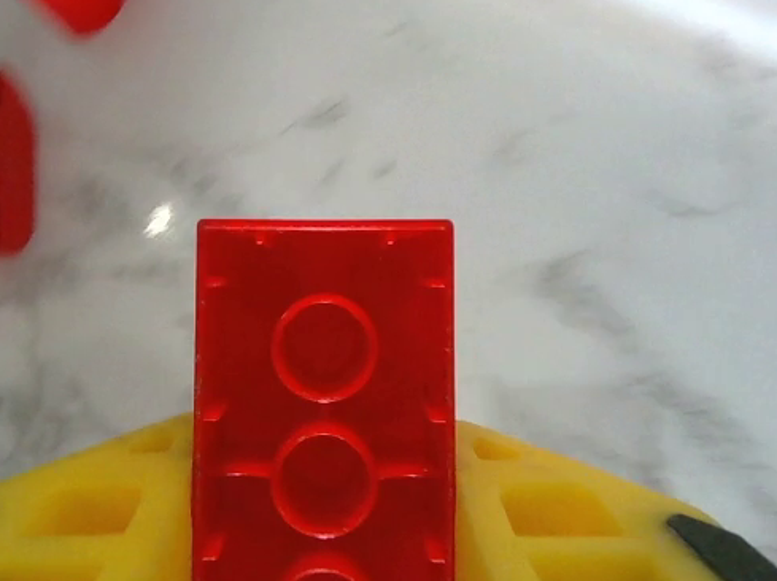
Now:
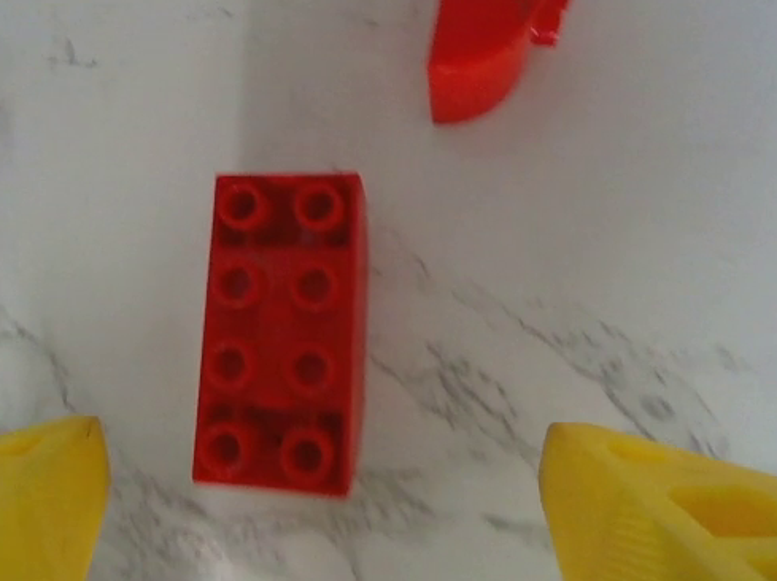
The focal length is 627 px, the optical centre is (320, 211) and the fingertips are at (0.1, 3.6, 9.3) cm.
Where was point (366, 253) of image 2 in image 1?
[23, 122]
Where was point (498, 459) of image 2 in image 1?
[117, 231]
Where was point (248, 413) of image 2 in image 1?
out of view
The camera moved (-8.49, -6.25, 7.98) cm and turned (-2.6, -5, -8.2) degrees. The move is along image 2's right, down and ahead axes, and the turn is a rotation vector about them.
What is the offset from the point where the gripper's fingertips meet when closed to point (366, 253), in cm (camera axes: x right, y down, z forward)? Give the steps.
Match in image 1: (23, 122)
Lens distortion: small
Without the rotation = (23, 122) rotated by (2.6, 5, 8.2) degrees = (102, 60)
Disparity in x = 102 - 366 = -264 px
Pixels from centre = 102 - 320 = -218 px
Depth = (focal length · move right - pixels from centre · move ahead) / disparity = (627 · (-8.49) - (-218) · 7.98) / (-264) = (-5323.23 - (-1739.64)) / (-264) = -3583.59 / (-264) = 13.6 cm
Right of the camera = (x - centre x) · depth / focal length = (366 - 320) · 13.6 / 627 = 1.0 cm
Down from the camera = (y - centre y) · depth / focal length = (253 - 211) · 13.6 / 627 = 0.9 cm
From the fingertips = (right, down, depth) - fingertips = (1.0, 0.9, 13.6) - (0.1, 3.6, 9.3) = (0.9, -2.7, 4.3) cm
If I closed now, would that point be between the fingertips? no
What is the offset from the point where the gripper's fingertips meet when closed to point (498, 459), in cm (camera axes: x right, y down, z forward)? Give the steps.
Match in image 1: (117, 231)
Lens distortion: small
Without the rotation = (117, 231) rotated by (2.6, 5, 8.2) degrees = (177, 178)
Disparity in x = 177 - 498 = -321 px
Pixels from centre = 177 - 320 = -143 px
Depth = (focal length · move right - pixels from centre · move ahead) / disparity = (627 · (-8.49) - (-143) · 7.98) / (-321) = (-5323.23 - (-1141.14)) / (-321) = -4182.09 / (-321) = 13.0 cm
Right of the camera = (x - centre x) · depth / focal length = (498 - 320) · 13.0 / 627 = 3.7 cm
Down from the camera = (y - centre y) · depth / focal length = (459 - 211) · 13.0 / 627 = 5.1 cm
From the fingertips = (right, down, depth) - fingertips = (3.7, 5.1, 13.0) - (0.1, 3.6, 9.3) = (3.6, 1.5, 3.7) cm
If I closed now, would that point be between the fingertips? no
